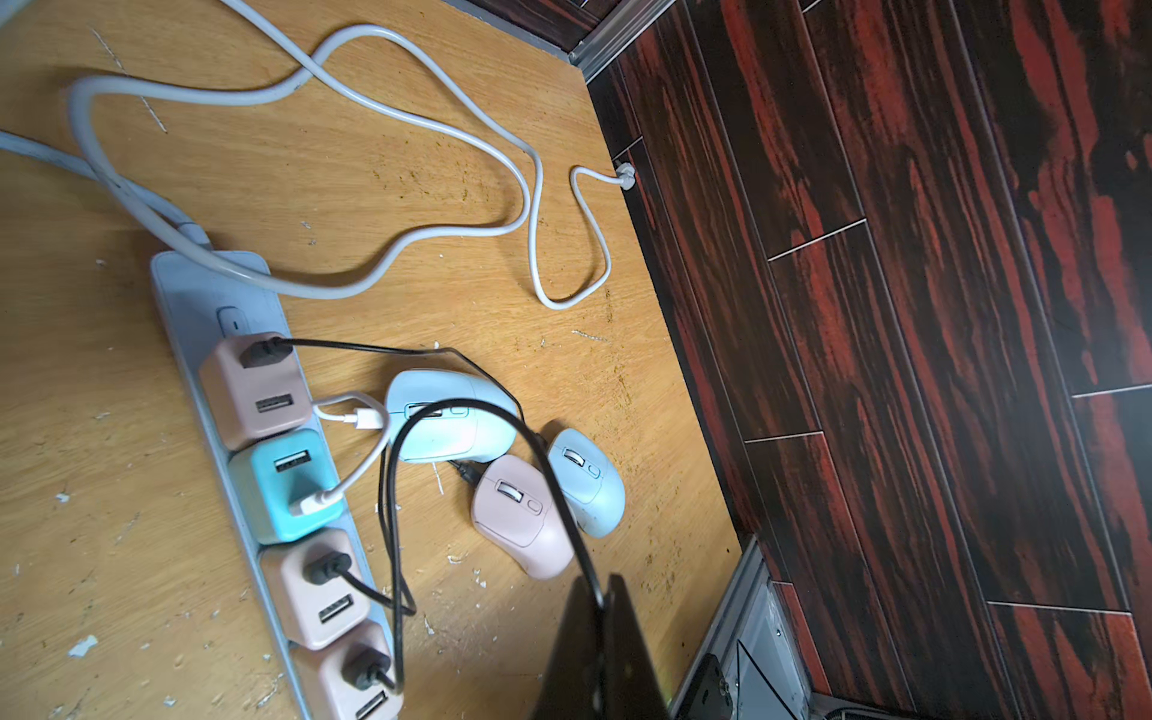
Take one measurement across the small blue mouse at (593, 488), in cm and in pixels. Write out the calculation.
Physical span ≈ 9.7 cm
Edges: (567, 429), (612, 530)
Apparent span = √((612 - 567)² + (530 - 429)²) = 111 px
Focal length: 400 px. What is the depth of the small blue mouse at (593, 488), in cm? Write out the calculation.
Distance = focal length × physical span / apparent span = 400 × 9.7 / 111 = 35.0 cm
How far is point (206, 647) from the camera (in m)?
0.187
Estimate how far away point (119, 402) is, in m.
0.184
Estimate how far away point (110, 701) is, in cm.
16.5
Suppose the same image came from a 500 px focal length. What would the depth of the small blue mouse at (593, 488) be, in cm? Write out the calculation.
Distance = focal length × physical span / apparent span = 500 × 9.7 / 111 = 43.7 cm
